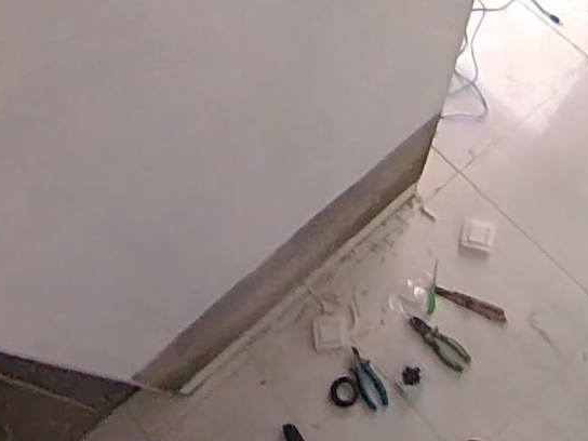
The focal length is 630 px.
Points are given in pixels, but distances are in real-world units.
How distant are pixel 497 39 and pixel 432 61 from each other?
104.5 centimetres

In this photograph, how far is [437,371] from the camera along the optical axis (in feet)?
5.33

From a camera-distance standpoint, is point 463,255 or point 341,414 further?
point 463,255

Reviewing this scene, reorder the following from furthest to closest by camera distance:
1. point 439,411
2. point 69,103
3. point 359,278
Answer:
1. point 359,278
2. point 439,411
3. point 69,103

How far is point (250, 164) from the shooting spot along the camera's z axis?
42.14 inches

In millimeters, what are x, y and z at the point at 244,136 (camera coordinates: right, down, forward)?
(-79, -135, 1015)

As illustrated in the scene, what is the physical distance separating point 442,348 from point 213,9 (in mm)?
1283

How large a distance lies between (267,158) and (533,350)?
1.04m

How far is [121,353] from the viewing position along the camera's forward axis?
1065 millimetres

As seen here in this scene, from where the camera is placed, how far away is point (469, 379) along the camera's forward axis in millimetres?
1673

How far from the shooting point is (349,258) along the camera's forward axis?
1791 mm

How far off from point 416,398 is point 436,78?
0.85m

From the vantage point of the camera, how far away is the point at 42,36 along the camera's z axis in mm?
444

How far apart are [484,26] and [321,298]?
105.2 cm

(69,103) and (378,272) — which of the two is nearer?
(69,103)

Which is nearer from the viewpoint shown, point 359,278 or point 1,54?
point 1,54

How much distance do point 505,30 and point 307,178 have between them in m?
1.19

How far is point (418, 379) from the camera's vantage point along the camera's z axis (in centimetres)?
162.0

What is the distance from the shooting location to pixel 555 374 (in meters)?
1.67

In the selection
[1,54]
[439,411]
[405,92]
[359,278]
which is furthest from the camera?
[359,278]

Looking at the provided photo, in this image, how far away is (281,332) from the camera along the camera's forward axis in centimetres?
167.7

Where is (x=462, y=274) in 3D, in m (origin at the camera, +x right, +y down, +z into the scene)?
(0.486, 0.155, 1.809)

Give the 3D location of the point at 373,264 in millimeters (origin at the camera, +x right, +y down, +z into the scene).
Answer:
(233, 128, 1842)
